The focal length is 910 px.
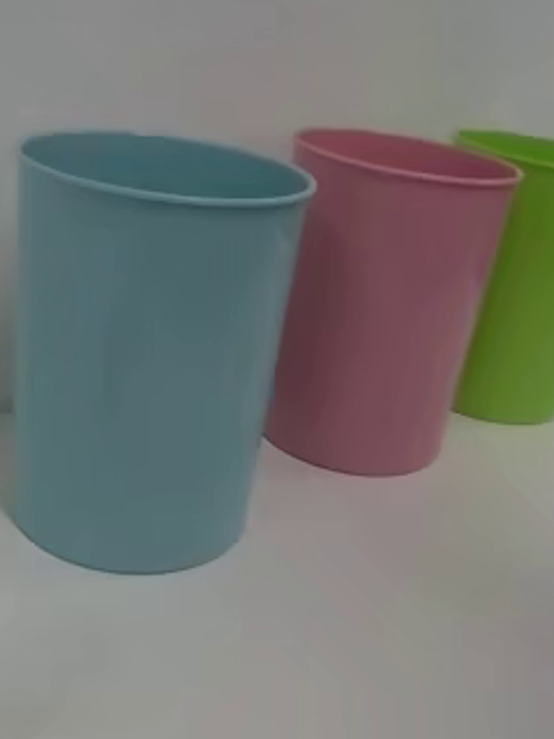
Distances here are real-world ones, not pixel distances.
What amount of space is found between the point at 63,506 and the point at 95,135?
0.732ft

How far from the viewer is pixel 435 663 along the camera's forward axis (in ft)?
1.58

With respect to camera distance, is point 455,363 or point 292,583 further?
point 455,363

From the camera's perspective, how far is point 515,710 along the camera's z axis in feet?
1.49

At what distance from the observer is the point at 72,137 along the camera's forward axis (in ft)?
1.75

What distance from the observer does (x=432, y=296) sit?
61.9cm

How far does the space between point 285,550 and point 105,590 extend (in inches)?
4.69

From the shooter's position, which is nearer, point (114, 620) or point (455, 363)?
point (114, 620)

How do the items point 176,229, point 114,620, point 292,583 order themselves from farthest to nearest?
point 292,583, point 114,620, point 176,229

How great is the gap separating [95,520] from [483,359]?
1.279 ft

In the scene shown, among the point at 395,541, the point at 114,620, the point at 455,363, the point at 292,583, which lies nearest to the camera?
the point at 114,620

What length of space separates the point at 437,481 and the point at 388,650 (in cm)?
20.8

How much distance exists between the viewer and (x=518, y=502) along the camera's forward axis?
0.66 meters

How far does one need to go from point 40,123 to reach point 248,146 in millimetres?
172

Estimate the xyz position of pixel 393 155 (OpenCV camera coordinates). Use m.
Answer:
(0.091, -0.168, 0.726)

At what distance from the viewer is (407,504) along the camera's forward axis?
63.6cm

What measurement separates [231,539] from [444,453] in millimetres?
231

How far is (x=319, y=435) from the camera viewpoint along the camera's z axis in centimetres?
66.1

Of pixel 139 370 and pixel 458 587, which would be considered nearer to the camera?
pixel 139 370

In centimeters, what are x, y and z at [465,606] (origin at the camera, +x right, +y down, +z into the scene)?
(11.0, 13.9, 53.3)

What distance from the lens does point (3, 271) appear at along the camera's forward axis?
2.039 ft

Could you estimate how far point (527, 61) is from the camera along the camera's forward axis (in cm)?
85.1

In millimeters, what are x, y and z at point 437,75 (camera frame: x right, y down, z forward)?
(137, -252, 793)
